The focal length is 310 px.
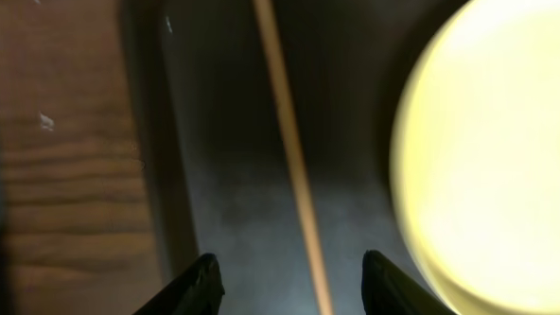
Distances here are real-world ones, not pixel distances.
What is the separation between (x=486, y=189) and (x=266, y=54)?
0.435 ft

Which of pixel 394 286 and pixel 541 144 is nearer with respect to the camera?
pixel 394 286

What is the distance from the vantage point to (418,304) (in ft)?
0.20

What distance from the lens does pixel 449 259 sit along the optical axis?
15.5 cm

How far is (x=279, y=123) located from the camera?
0.16 m

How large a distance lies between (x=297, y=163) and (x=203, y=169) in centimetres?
4.8

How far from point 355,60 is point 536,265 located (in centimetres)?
14.2

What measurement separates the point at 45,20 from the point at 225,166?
4.81 inches

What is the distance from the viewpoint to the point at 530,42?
15.2 centimetres

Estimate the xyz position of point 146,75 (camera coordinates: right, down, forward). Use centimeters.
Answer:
(-6.9, -4.2, 15.8)

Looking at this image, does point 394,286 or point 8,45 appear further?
point 8,45

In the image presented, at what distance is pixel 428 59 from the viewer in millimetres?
139

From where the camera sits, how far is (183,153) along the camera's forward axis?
6.21 inches

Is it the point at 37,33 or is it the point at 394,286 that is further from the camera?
the point at 37,33

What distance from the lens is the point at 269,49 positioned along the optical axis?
156 mm

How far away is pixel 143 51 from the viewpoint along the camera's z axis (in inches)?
6.22

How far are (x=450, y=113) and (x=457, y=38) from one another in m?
0.04

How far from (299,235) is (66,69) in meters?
0.15

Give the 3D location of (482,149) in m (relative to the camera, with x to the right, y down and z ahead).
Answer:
(0.104, -0.004, 0.155)

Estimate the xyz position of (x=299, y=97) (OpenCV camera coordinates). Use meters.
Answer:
(0.010, -0.030, 0.156)

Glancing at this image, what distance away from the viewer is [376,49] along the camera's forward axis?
0.16 m
